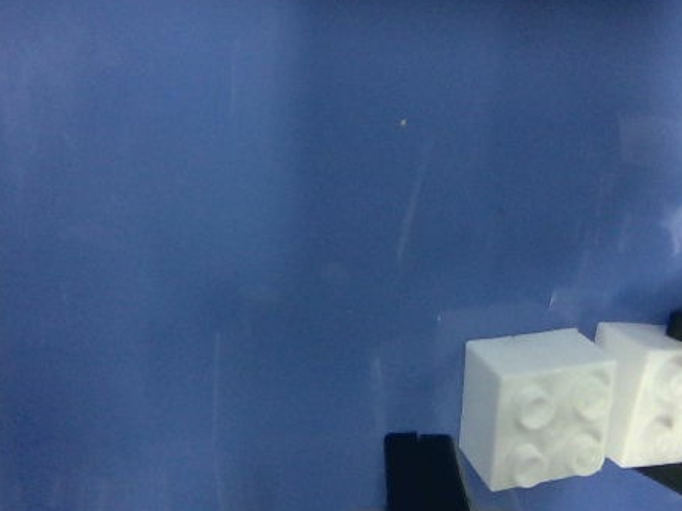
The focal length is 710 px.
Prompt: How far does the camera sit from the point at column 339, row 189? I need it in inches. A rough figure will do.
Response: 6 in

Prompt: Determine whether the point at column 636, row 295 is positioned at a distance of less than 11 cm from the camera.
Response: No

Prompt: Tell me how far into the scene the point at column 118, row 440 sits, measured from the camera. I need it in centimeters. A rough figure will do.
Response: 17 cm

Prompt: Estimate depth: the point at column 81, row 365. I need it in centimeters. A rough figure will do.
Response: 16 cm

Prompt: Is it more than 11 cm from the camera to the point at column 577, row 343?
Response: Yes

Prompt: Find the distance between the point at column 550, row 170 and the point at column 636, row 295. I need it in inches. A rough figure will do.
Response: 2 in

